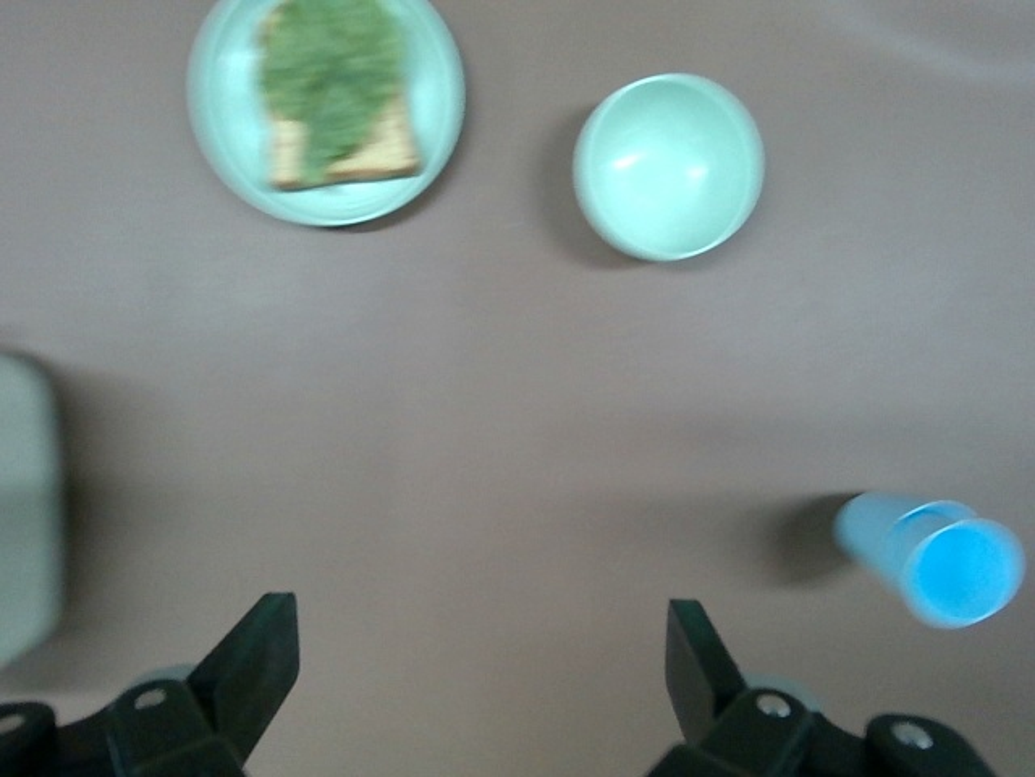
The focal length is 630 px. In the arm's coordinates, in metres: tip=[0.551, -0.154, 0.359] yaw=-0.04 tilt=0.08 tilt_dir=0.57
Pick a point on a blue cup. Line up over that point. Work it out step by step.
Blue cup: pixel (950, 562)
Where the gripper would land: (484, 450)
Error right in the image ≈ 0.344 m
Error up in the image ≈ -0.082 m
Image right, in the arm's axes = (cos(yaw), sin(yaw)) = (cos(-0.04), sin(-0.04)) = (0.999, -0.040)
Image up, in the arm's axes = (-sin(yaw), cos(yaw)) = (0.040, 0.999)
Move = error right * image right + error up * image up = 0.344 * (0.999, -0.040) + (-0.082) * (0.040, 0.999) = (0.340, -0.096) m
New position = tip + move = (0.551, -0.154) + (0.340, -0.096) = (0.891, -0.250) m
Length of the move = sqrt(0.340^2 + (-0.096)^2) = 0.353 m
Lined up before moving (within 0.02 m)? 0.353 >= 0.02, so no
